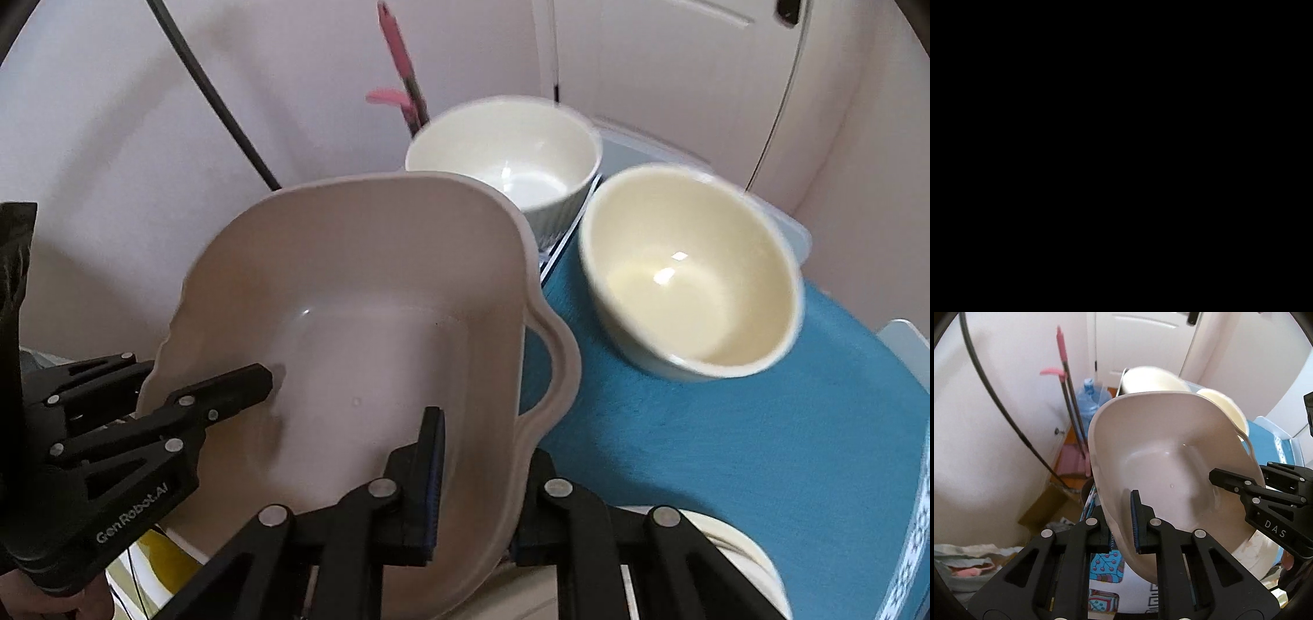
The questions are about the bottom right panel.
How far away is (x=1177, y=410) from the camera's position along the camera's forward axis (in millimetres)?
156

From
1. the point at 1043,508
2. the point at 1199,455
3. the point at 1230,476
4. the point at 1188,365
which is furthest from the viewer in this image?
the point at 1188,365

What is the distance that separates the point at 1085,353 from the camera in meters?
0.918

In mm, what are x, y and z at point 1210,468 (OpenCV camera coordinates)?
(119, 11, 172)

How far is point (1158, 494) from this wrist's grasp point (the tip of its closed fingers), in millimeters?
51

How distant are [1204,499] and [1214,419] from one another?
4.16 inches

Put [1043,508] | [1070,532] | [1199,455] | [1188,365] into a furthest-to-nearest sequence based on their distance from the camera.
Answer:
[1188,365] → [1043,508] → [1199,455] → [1070,532]

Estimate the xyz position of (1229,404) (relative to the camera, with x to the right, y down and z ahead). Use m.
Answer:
(0.216, -0.112, 0.219)

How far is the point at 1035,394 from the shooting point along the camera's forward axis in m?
0.624

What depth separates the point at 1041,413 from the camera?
72.7cm

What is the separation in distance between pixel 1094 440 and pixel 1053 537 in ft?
0.241

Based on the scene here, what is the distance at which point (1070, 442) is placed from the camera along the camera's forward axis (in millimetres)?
1090

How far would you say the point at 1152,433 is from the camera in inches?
6.63

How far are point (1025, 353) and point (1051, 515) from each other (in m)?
0.905

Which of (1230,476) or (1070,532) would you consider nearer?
(1070,532)

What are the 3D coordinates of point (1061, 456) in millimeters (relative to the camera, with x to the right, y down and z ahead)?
(-445, -32, 1008)

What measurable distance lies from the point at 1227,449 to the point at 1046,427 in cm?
93.5

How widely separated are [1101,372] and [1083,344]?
32.1 cm

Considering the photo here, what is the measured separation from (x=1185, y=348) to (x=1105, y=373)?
0.701m

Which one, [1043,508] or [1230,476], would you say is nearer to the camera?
[1230,476]

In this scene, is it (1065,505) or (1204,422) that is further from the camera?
(1065,505)

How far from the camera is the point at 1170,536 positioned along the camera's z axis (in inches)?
2.55

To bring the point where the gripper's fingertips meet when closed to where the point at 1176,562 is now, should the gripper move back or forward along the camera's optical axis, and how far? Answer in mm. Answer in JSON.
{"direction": "back", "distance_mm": 83}

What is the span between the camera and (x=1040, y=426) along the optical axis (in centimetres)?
76.0

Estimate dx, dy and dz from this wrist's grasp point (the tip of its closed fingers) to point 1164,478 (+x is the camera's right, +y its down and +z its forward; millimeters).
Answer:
(50, -13, 37)

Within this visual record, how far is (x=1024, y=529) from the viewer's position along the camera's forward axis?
66.2 centimetres

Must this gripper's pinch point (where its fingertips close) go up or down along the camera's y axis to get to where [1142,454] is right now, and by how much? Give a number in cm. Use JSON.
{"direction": "up", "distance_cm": 4.2}
